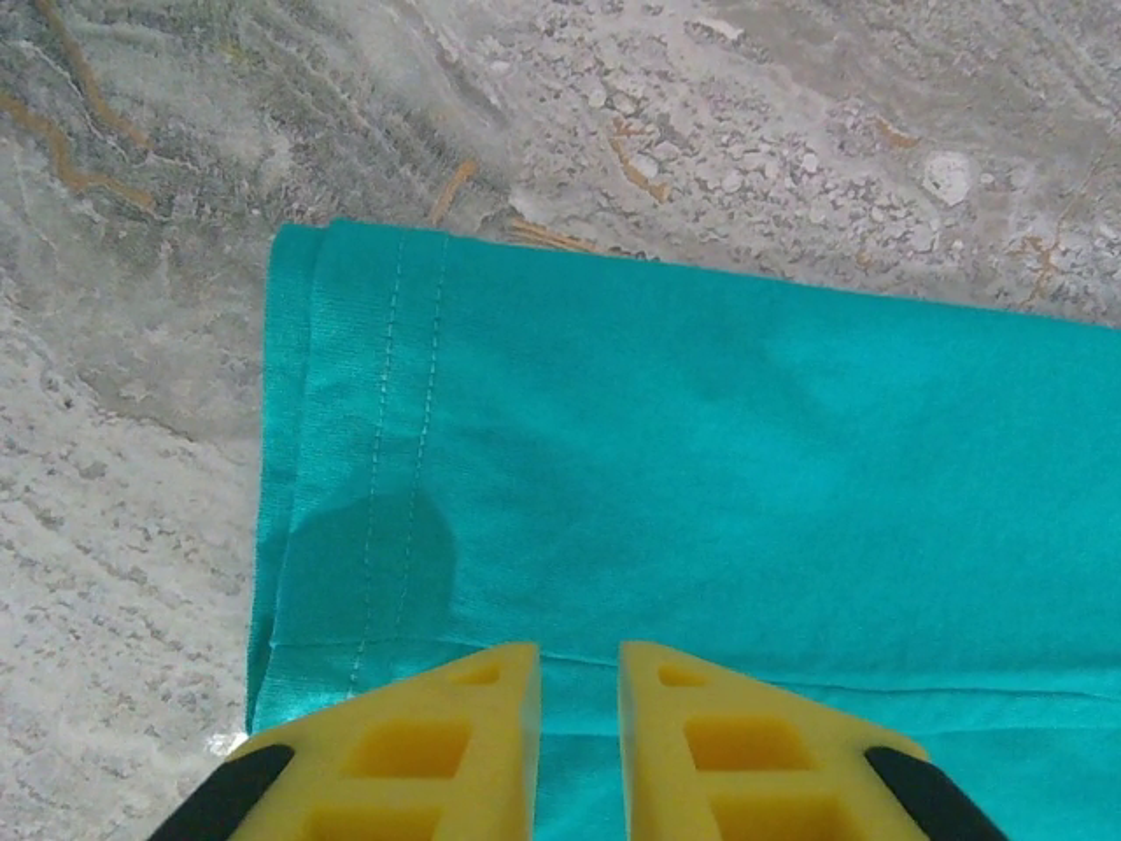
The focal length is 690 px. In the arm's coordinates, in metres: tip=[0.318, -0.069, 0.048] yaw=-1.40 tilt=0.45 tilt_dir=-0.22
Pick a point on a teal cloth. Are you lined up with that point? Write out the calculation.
Teal cloth: pixel (846, 498)
Going straight down, the gripper lands at: (547, 611)
Gap right in the image ≈ 0.058 m
Gap up in the image ≈ 0.018 m
Image right, in the arm's axes = (cos(yaw), sin(yaw)) = (cos(-1.40), sin(-1.40)) = (0.170, -0.985)
Image up, in the arm's axes = (-sin(yaw), cos(yaw)) = (0.985, 0.170)
Move = gap right × image right + gap up × image up = 0.058 × (0.170, -0.985) + 0.018 × (0.985, 0.170) = (0.028, -0.054) m
Target = tip + move = (0.318, -0.069) + (0.028, -0.054) = (0.346, -0.123) m
Distance to move = √(0.028² + (-0.054)²) = 0.061 m
Lined up (within 0.02 m)? 0.061 ≥ 0.02, so no
